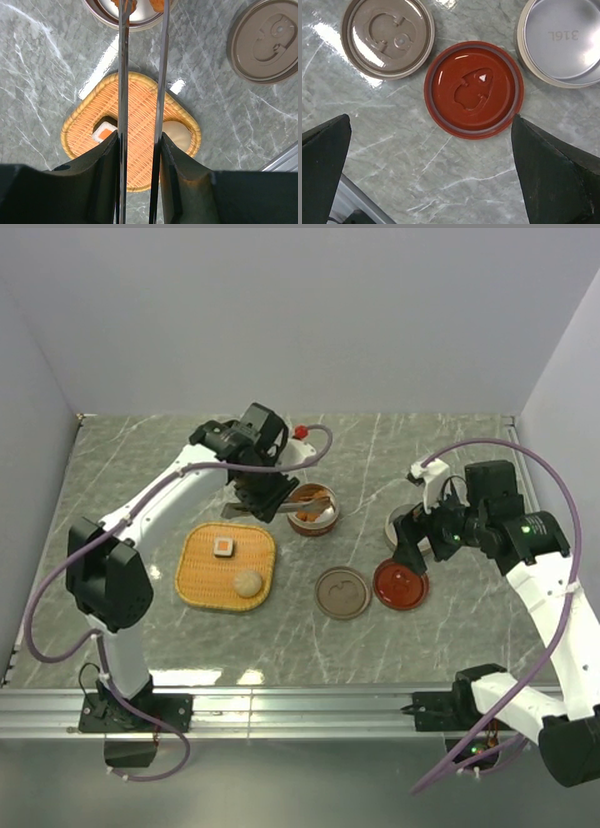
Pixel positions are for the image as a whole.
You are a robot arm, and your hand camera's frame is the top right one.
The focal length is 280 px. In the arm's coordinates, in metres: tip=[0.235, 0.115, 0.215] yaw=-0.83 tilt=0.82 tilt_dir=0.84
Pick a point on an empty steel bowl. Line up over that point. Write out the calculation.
Empty steel bowl: at (577, 31)
Where the gripper would land: (453, 92)
Gap right in the image: about 0.144 m
Gap up in the image: about 0.072 m
Image right, in the arm's axes = (cos(yaw), sin(yaw)) = (cos(-0.83), sin(-0.83)) = (0.675, -0.738)
Image up, in the arm's axes = (-sin(yaw), cos(yaw)) = (0.738, 0.675)
Move = gap right * image right + gap up * image up = 0.144 * (0.675, -0.738) + 0.072 * (0.738, 0.675) = (0.150, -0.058) m
Goal = tip + move = (0.235, 0.115) + (0.150, -0.058) = (0.385, 0.057) m
Distance to move = sqrt(0.150^2 + (-0.058)^2) = 0.161 m
Lined up to begin with (within 0.02 m)? 0.161 >= 0.02, so no
